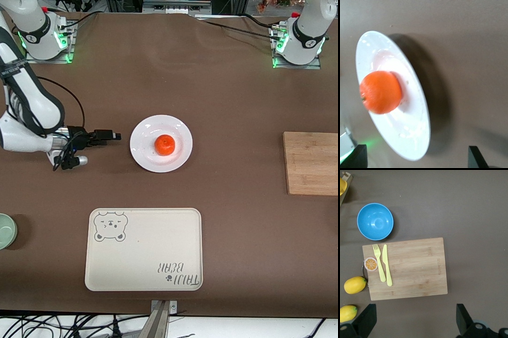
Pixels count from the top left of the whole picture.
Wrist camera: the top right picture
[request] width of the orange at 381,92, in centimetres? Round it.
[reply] 6 cm
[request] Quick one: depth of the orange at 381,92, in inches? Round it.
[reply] 10 in
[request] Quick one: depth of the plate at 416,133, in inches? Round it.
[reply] 10 in
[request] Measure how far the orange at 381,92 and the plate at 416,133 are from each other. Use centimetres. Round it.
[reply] 8 cm
